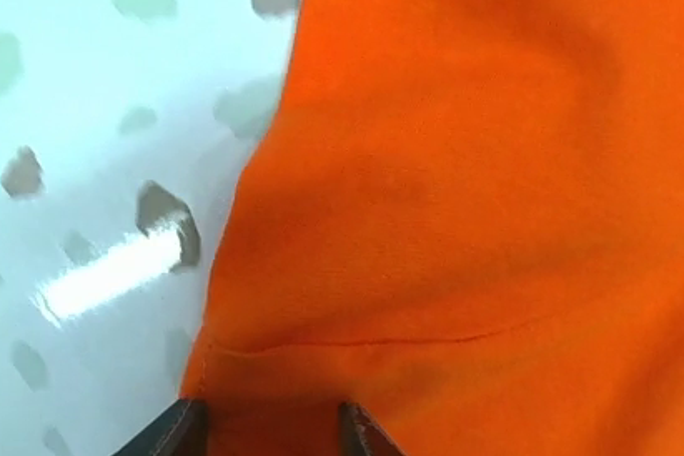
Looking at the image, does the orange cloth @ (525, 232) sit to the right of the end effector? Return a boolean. true
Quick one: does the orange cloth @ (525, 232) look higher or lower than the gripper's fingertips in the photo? Higher.
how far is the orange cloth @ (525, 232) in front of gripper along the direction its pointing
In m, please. Roughly 0.024 m.
